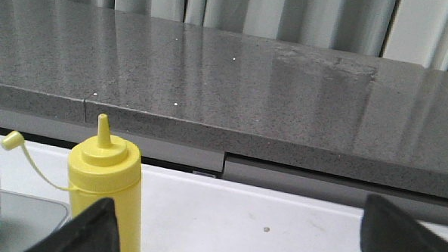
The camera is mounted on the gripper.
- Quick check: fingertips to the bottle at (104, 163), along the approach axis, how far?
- Roughly 181 millimetres ahead of the tips.
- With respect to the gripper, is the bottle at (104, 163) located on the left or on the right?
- Looks like left.
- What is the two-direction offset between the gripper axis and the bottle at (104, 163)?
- Go 117 millimetres left and 70 millimetres down.
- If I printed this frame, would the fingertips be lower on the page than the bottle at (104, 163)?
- Yes.
